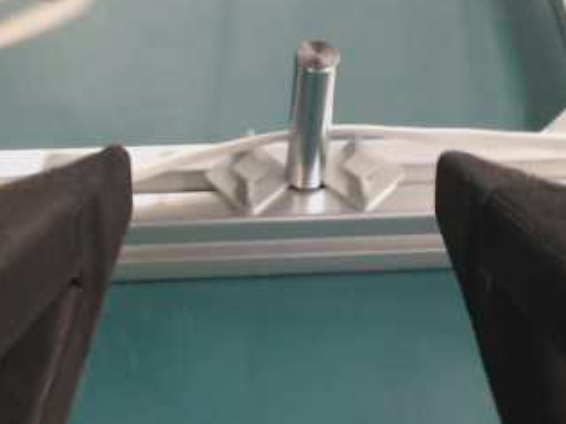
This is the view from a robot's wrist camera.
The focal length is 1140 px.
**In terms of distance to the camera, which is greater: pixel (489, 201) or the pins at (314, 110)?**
pins at (314, 110)

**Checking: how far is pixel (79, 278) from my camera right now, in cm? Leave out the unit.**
14.3

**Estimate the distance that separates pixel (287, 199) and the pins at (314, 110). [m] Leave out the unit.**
0.038

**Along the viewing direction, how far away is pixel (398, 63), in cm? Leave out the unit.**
41.7

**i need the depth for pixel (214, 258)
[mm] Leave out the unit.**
346

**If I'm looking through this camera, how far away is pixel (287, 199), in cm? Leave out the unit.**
33.9

